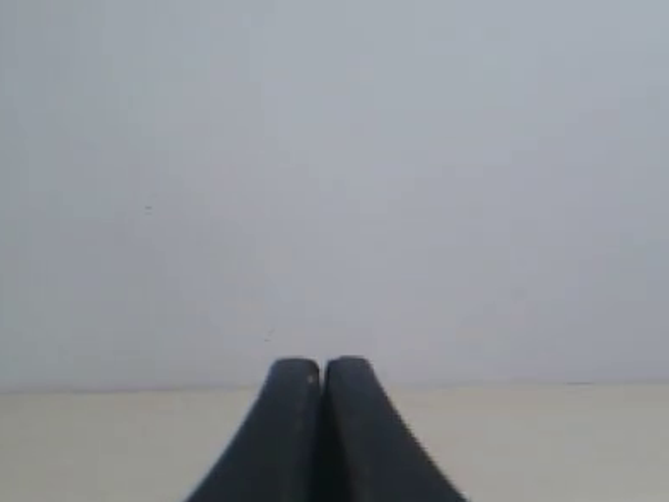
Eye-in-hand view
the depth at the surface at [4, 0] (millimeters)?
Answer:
614 mm.
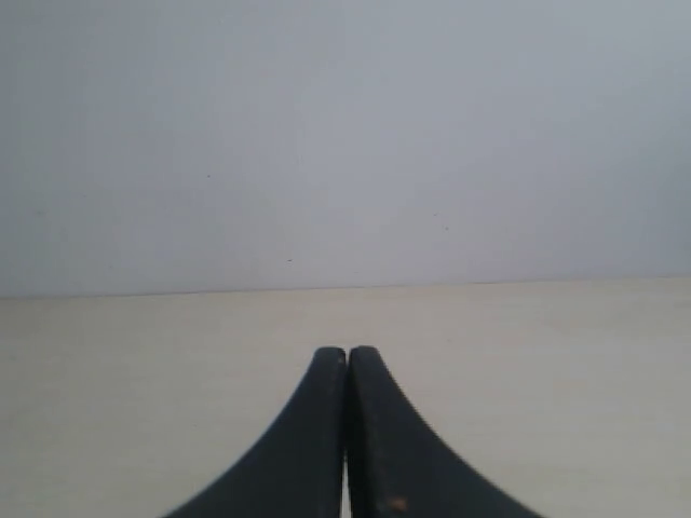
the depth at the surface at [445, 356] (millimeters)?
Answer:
542 mm.
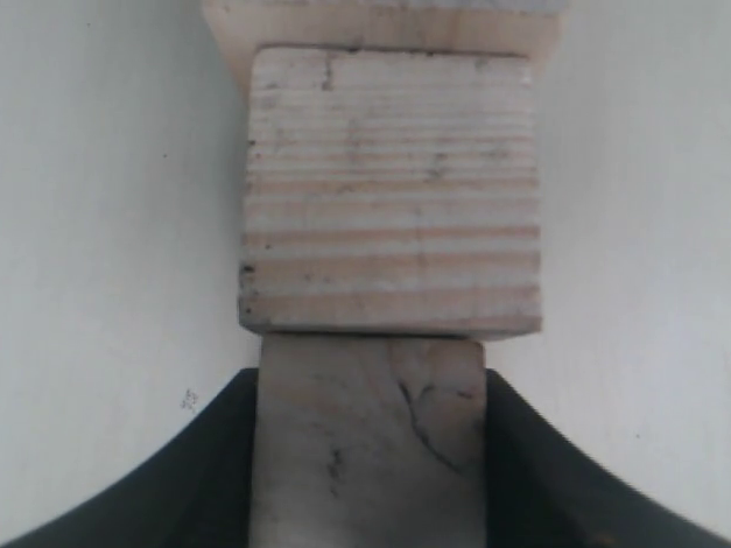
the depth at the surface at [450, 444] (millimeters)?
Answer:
95 mm.
